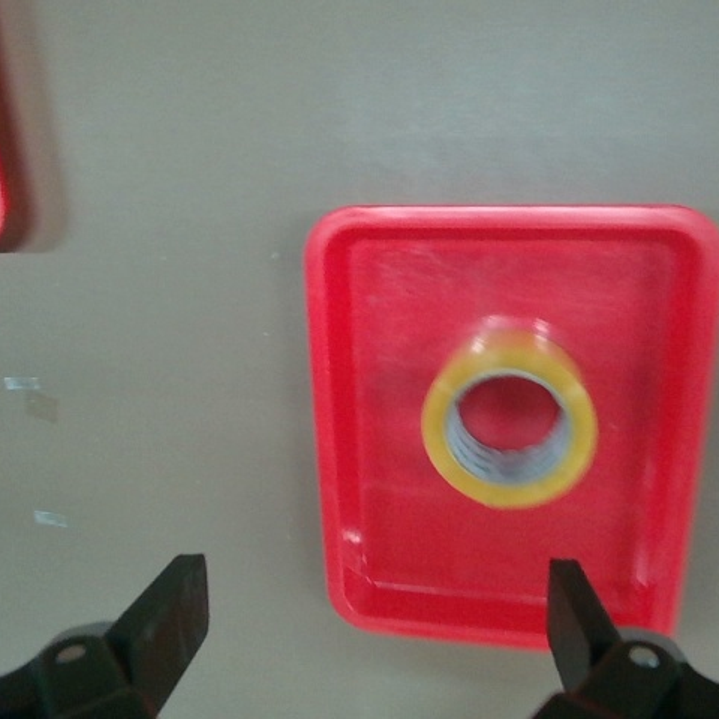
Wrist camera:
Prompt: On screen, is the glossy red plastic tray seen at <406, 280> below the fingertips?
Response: no

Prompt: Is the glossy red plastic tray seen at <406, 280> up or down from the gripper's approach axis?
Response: up

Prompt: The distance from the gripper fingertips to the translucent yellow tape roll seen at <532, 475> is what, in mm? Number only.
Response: 243

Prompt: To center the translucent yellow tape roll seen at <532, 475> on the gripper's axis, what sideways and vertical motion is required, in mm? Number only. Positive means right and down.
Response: (88, 43)

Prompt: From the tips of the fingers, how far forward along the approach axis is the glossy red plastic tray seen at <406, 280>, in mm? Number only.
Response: 255

